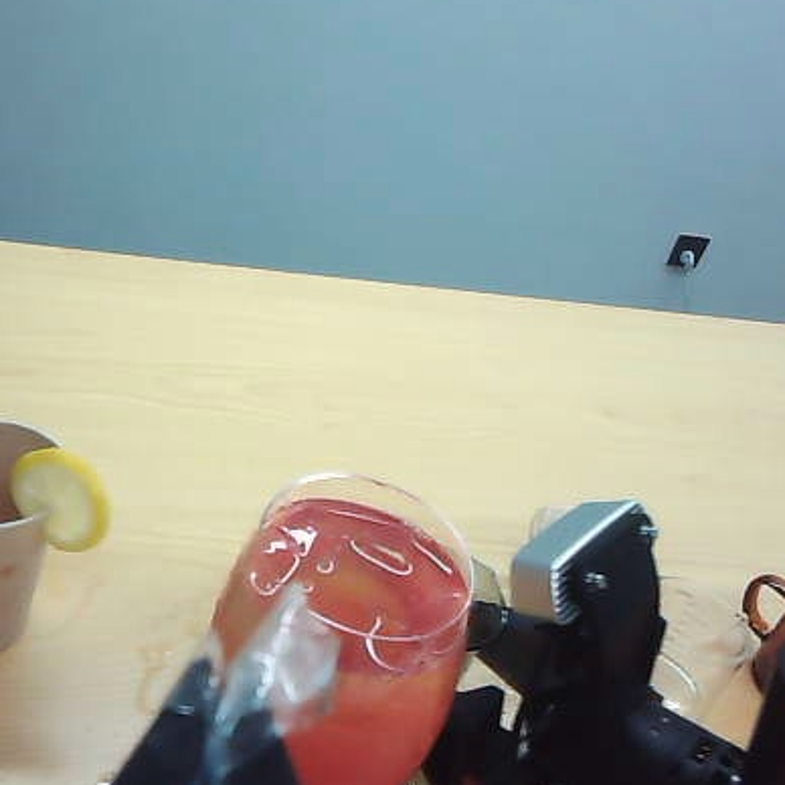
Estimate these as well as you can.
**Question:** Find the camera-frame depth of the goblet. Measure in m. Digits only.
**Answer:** 0.246

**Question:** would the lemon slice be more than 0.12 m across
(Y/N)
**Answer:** N

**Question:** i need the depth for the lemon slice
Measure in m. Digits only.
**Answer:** 0.391

